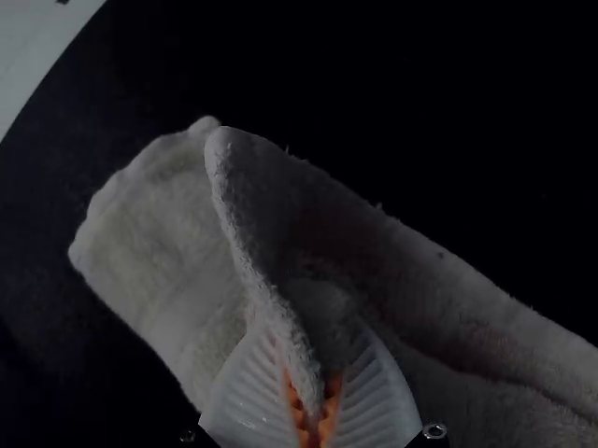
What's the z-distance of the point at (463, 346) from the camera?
148 mm
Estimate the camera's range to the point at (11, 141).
395 mm
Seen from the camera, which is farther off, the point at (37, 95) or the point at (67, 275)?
The point at (37, 95)
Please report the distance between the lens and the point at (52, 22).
502 mm
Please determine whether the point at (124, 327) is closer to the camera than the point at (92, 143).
Yes
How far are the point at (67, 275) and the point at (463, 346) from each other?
245 mm
